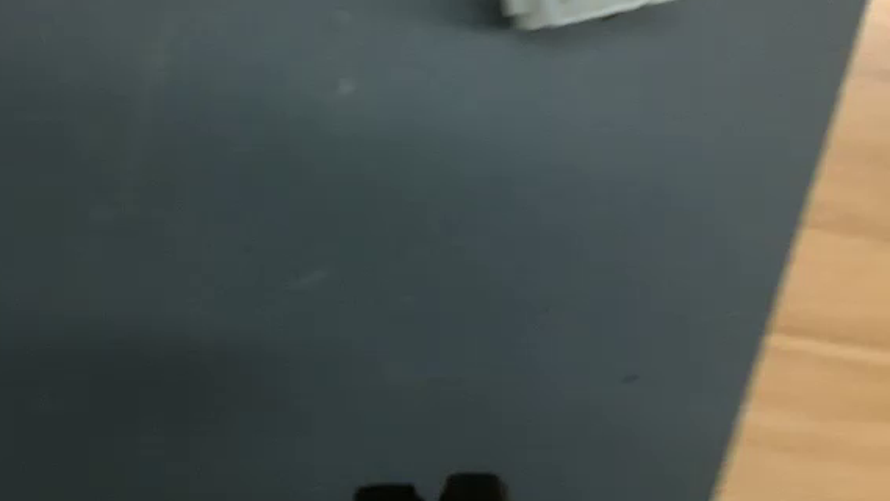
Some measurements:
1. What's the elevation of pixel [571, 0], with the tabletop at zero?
around 23 millimetres
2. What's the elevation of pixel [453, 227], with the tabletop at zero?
around 0 millimetres
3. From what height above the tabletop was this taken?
around 157 millimetres
